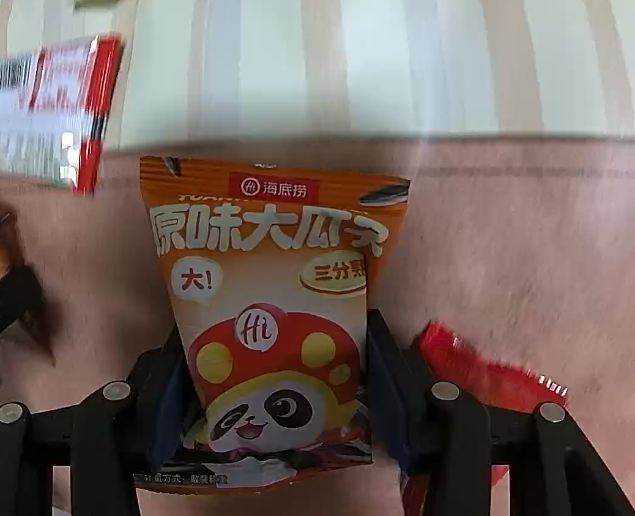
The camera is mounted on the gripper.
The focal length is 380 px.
line length the red wrapper at (478, 369) to the orange seed packet at (273, 320)	0.080 m
the orange seed packet at (273, 320) vs the red wrapper at (478, 369) farther	the red wrapper
point (400, 325)–point (507, 218) distance	0.052 m
point (248, 190) depth from viewpoint	0.087 m
depth at point (507, 218)	0.116 m
farther from lens, point (339, 193) or point (454, 205)	point (454, 205)
estimated 3D distance, point (454, 205) to point (304, 407)	0.078 m
